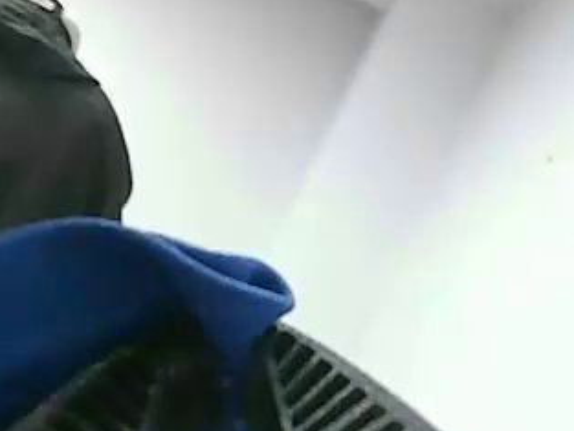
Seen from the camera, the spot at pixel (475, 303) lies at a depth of 1.04 m.
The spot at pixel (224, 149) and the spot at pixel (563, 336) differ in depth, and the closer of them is the spot at pixel (563, 336).
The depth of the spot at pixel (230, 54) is 1.64 m.
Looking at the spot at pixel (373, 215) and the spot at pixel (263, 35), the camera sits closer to the spot at pixel (373, 215).
